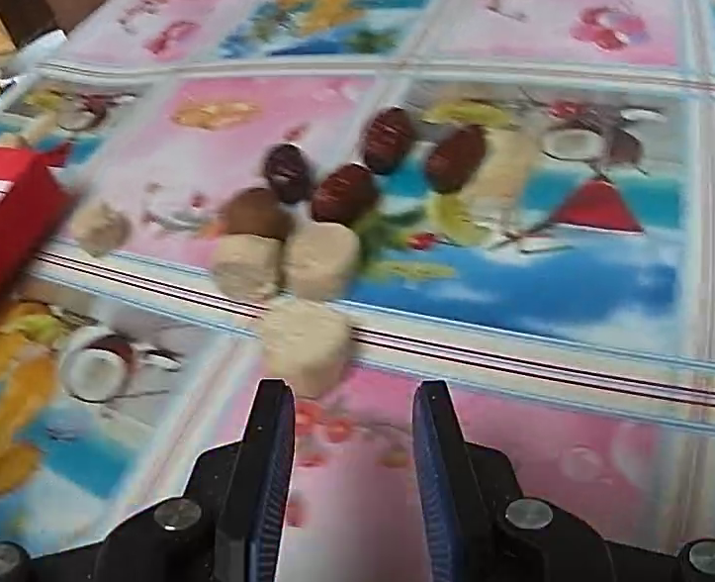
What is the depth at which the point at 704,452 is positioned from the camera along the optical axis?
0.457ft

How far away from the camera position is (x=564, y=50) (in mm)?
265

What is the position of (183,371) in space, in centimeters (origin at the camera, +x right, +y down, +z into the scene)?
(-5.8, 2.8, 19.9)

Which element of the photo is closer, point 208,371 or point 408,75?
point 208,371

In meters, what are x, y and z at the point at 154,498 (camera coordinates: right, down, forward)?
(-0.060, 0.063, 0.169)

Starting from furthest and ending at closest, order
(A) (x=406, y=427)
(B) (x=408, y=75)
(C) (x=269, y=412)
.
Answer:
(B) (x=408, y=75)
(A) (x=406, y=427)
(C) (x=269, y=412)

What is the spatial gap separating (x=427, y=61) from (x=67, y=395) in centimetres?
22.1

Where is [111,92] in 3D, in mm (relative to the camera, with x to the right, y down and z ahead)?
(-159, -126, 356)

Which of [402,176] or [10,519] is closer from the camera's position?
[10,519]

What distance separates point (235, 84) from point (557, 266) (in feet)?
0.685

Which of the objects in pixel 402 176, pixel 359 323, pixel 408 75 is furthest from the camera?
pixel 408 75

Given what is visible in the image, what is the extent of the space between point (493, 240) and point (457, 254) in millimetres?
14

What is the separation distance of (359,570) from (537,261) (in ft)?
0.364

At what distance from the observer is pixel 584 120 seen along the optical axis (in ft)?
0.754

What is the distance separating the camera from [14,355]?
0.223m

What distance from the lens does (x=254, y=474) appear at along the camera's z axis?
0.091 m

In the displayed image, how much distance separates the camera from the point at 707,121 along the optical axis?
0.213 metres

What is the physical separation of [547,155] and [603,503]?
13.5cm

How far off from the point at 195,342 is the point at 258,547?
13.6cm

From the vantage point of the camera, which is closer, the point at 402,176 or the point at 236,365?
the point at 236,365

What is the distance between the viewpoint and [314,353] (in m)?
0.175

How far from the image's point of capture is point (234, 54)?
34.0 centimetres

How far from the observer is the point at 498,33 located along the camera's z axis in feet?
0.944
